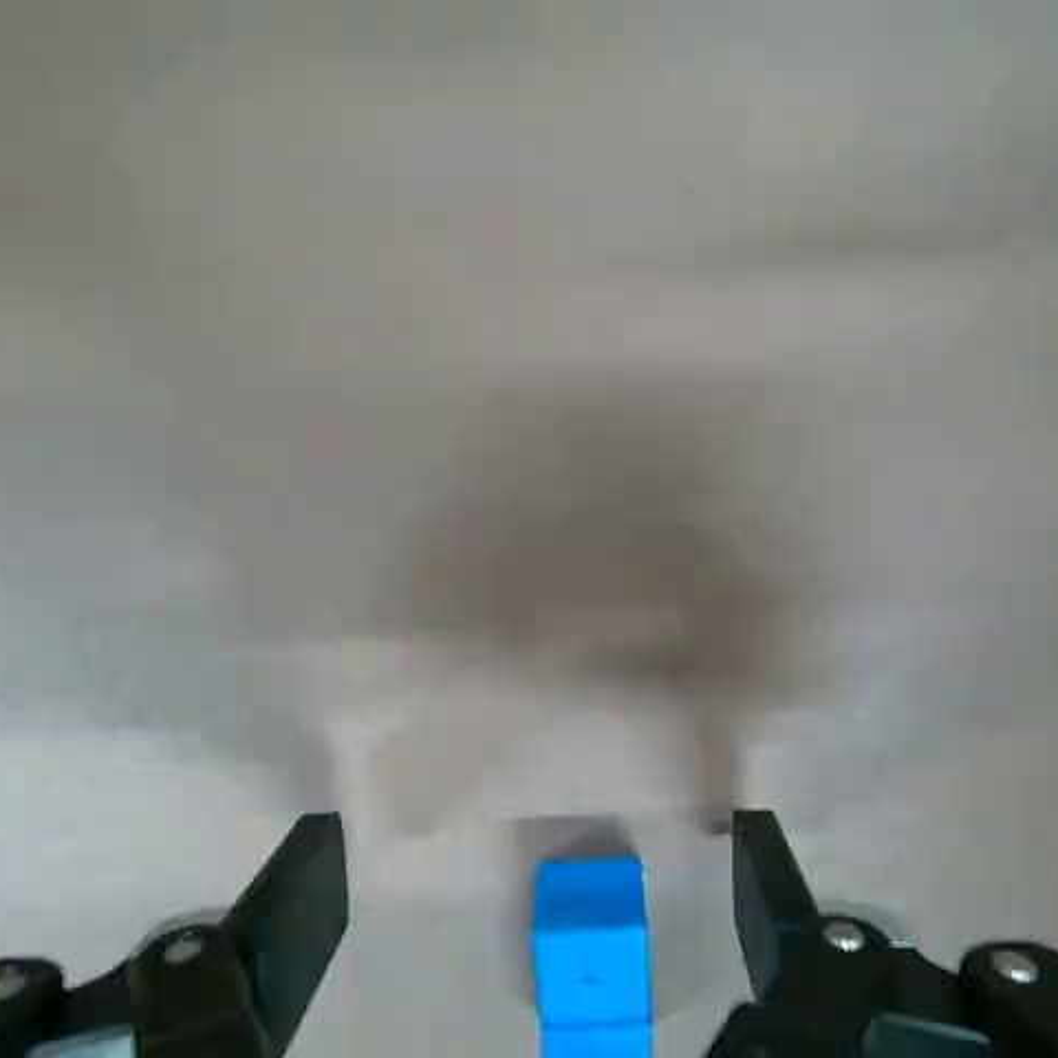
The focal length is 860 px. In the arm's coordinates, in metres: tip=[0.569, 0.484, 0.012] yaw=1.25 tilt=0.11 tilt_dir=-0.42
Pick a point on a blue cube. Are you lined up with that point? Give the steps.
Blue cube: at (594, 948)
Going straight down, the gripper lands at: (546, 817)
Error right in the image ≈ 0.009 m
Error up in the image ≈ -0.012 m
Image right, in the arm's axes = (cos(yaw), sin(yaw)) = (cos(1.25), sin(1.25)) = (0.315, 0.949)
Image up, in the arm's axes = (-sin(yaw), cos(yaw)) = (-0.949, 0.315)
Move = error right · image right + error up · image up = 0.009 · (0.315, 0.949) + (-0.012) · (-0.949, 0.315) = (0.014, 0.005) m
Target = tip + move = (0.569, 0.484) + (0.014, 0.005) = (0.583, 0.489) m
Length of the move = √(0.014² + 0.005²) = 0.015 m
Lined up (within 0.02 m)? 0.015 < 0.02, so yes
